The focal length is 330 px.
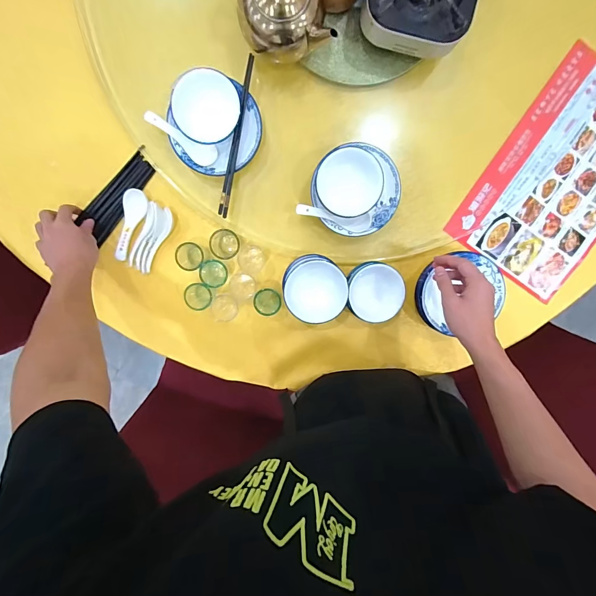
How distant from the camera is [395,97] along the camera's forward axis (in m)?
0.633

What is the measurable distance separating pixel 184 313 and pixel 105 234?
21.1 cm

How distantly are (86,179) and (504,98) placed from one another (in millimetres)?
868

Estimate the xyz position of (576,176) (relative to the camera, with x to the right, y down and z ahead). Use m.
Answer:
(0.559, -0.244, 0.659)

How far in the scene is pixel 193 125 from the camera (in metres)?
0.537

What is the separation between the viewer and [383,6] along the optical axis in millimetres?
499

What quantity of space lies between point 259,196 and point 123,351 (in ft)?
3.948

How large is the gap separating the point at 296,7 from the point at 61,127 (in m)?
0.518

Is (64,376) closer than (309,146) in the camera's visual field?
Yes

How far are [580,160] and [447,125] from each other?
278 mm

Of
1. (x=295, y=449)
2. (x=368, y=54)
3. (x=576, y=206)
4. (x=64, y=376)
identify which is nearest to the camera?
(x=64, y=376)

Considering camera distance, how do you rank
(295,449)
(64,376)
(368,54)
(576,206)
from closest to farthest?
(64,376)
(295,449)
(368,54)
(576,206)

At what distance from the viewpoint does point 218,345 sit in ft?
2.259

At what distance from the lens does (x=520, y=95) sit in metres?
0.627

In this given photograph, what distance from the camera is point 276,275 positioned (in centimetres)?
66.6

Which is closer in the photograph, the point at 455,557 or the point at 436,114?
the point at 455,557

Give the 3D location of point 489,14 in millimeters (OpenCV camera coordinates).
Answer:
(345, -511, 591)

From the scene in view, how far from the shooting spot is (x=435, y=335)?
27.58 inches

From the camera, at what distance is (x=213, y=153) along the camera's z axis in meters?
0.576

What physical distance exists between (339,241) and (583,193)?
50.5 cm

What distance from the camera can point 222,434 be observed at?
3.029 feet

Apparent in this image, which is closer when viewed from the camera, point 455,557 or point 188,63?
point 455,557

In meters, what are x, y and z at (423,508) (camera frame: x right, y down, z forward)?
(0.147, 0.248, 0.385)
